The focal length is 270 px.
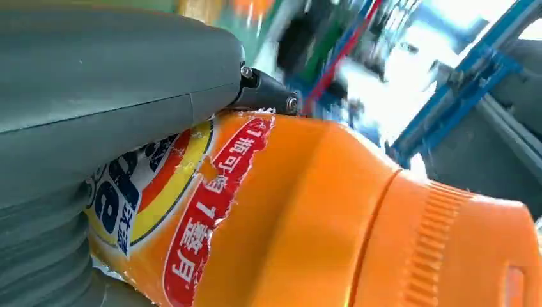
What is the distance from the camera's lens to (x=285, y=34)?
38.74 inches

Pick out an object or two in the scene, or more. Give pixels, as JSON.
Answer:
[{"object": "bottle", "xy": [307, 217]}]
